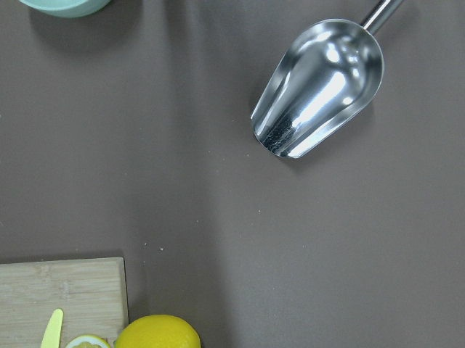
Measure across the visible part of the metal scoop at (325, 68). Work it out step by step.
Physical size: about 9.8 cm
Edge pixels: (291, 44), (370, 100)
Size in the image = sqrt((370 - 291)^2 + (100 - 44)^2) = 97 px
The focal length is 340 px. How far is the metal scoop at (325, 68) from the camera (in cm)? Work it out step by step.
Distance from the camera = focal length * physical size / size in the image = 340 * 9.8 / 97 = 34.4 cm
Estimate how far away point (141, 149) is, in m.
0.384
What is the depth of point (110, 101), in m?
0.387
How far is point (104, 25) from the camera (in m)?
0.389
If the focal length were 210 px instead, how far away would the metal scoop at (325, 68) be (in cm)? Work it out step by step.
Distance from the camera = focal length * physical size / size in the image = 210 * 9.8 / 97 = 21.2 cm
